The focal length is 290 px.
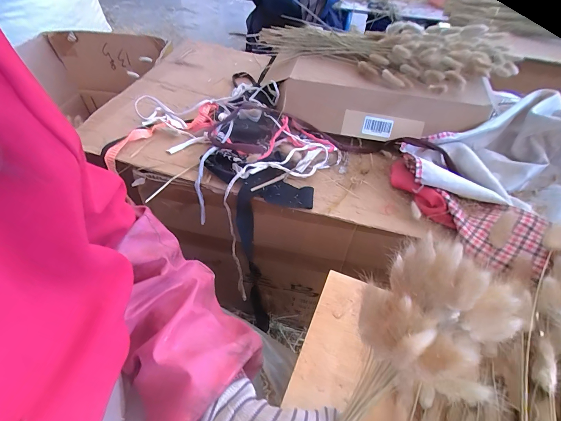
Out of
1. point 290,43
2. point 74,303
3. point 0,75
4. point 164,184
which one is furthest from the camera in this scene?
point 290,43

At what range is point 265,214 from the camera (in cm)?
49.1

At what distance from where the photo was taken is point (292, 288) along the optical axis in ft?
2.16

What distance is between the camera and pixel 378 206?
43.3cm

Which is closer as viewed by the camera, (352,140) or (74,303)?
(74,303)

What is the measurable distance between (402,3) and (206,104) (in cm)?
86.9

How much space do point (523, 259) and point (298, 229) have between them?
0.990 feet

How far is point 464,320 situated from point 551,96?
0.49m

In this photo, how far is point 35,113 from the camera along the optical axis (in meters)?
0.15

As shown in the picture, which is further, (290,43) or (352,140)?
(290,43)

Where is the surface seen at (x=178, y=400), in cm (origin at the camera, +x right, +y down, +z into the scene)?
(-7.3, 13.6, 20.9)

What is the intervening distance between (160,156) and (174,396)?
1.270ft

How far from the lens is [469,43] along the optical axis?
1.587 ft

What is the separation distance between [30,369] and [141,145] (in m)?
0.43

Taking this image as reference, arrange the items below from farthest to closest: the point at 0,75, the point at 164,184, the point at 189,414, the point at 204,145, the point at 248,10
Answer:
the point at 248,10, the point at 204,145, the point at 164,184, the point at 189,414, the point at 0,75

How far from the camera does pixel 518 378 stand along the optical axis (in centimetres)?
26.2

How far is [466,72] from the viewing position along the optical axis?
1.627ft

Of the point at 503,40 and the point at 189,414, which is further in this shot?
the point at 503,40

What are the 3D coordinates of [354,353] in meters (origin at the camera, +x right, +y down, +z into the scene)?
(0.084, 0.161, 0.330)

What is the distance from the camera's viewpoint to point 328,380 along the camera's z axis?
1.024 feet

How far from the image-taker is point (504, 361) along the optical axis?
0.28 meters

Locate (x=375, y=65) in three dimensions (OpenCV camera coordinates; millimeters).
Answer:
(166, -255, 514)

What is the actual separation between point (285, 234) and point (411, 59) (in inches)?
13.96
